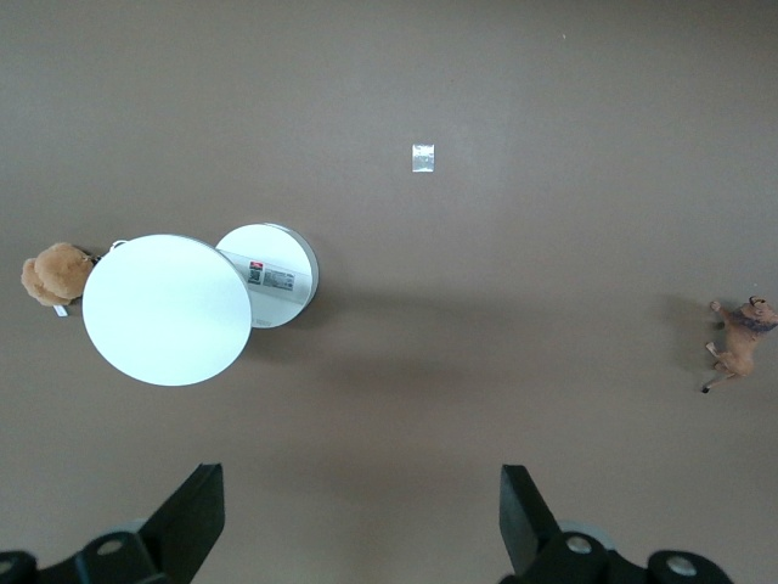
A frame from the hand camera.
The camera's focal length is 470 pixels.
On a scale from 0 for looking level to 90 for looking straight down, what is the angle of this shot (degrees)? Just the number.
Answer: 79
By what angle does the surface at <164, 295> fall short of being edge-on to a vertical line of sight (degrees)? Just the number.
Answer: 83
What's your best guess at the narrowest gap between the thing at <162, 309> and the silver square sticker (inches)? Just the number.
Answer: 5.6
